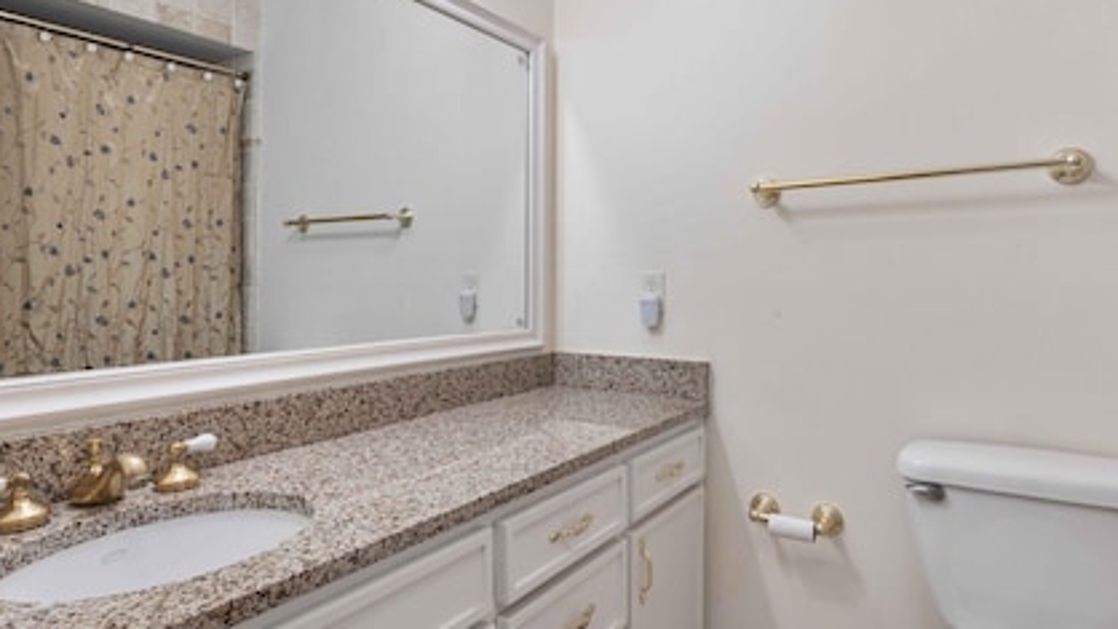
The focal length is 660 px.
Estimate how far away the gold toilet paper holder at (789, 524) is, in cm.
160.1
